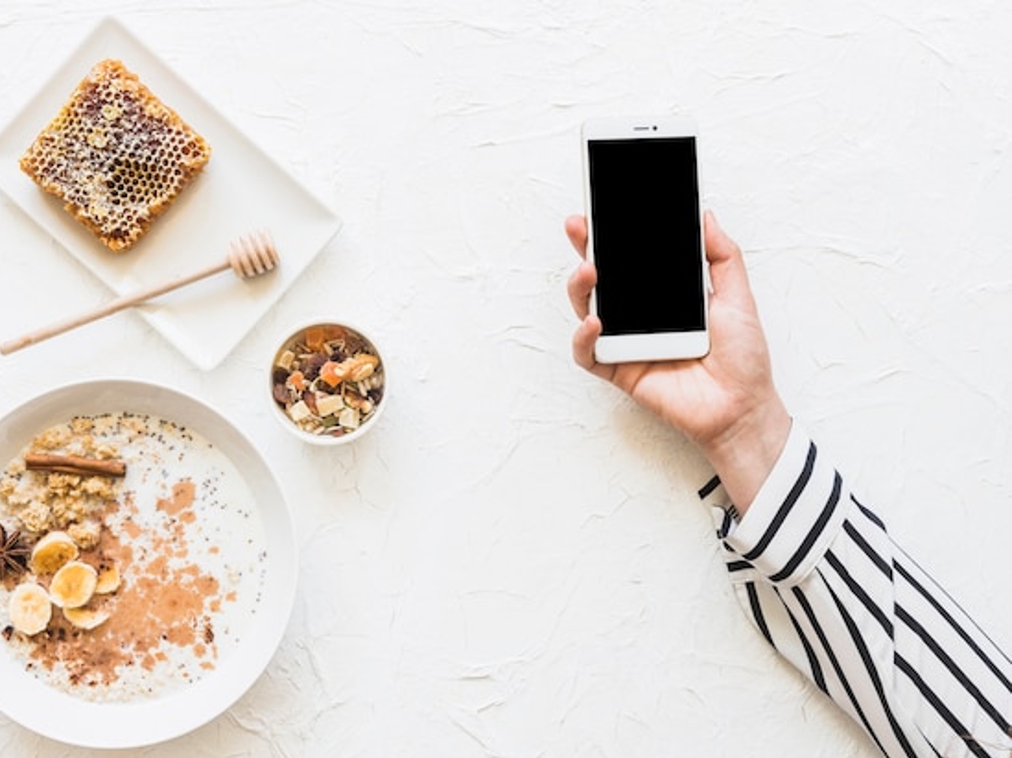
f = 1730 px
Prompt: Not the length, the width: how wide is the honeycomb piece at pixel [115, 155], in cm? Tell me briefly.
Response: The estimated width of the honeycomb piece at pixel [115, 155] is 10.3 centimeters.

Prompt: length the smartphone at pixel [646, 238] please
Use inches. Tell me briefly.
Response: The estimate for the length of the smartphone at pixel [646, 238] is 5.7 inches.

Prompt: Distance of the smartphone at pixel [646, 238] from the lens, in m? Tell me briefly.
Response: In this image, the depth of the smartphone at pixel [646, 238] is roughly 1.044 meters.

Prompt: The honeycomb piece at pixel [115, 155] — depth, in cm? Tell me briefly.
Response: The honeycomb piece at pixel [115, 155] has a depth from the camera of 104.9 centimeters.

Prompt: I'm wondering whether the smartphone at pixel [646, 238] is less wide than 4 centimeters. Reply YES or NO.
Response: NO

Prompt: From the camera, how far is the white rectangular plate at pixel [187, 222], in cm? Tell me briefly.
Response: Along the camera's viewing axis, the white rectangular plate at pixel [187, 222] is 107.1 centimeters out.

